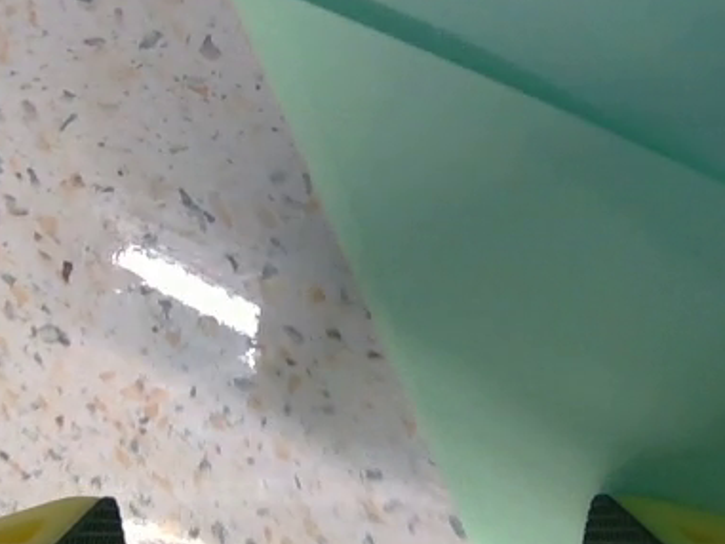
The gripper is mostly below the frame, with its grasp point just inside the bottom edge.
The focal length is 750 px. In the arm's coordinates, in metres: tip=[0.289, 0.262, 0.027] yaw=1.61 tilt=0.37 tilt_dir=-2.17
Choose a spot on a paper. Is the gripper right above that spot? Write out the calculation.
Paper: pixel (588, 78)
Spot straight below the gripper: (387, 468)
Gap right in the picture ≈ 0.025 m
Gap up in the picture ≈ 0.055 m
Picture right, in the arm's axes = (cos(yaw), sin(yaw)) = (cos(1.61), sin(1.61)) = (-0.039, 0.999)
Picture up, in the arm's axes = (-sin(yaw), cos(yaw)) = (-0.999, -0.039)
Move = gap right × picture right + gap up × picture up = 0.025 × (-0.039, 0.999) + 0.055 × (-0.999, -0.039) = (-0.056, 0.023) m
Goal = tip + move = (0.289, 0.262) + (-0.056, 0.023) = (0.233, 0.285) m
Distance to move = √((-0.056)² + 0.023²) = 0.061 m
Lined up (within 0.02 m)? 0.061 ≥ 0.02, so no
